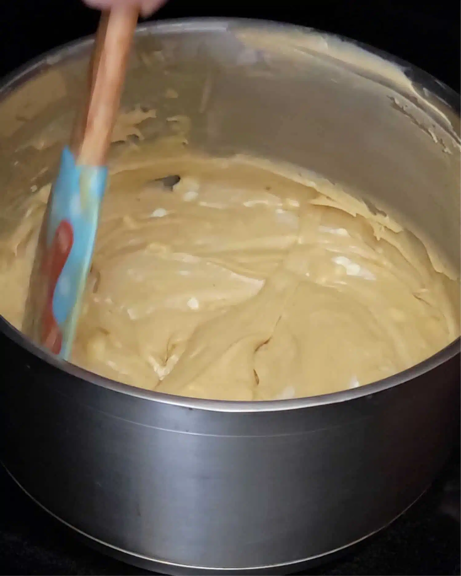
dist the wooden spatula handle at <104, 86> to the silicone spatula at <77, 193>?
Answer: Best guess: 0.053 meters.
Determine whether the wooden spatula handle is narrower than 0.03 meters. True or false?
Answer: True
